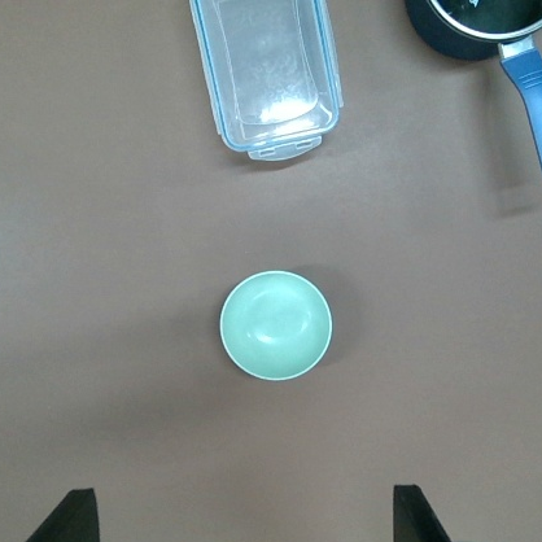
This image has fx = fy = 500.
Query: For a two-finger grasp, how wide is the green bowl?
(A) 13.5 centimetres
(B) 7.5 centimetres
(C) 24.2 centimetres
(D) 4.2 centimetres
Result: (A)
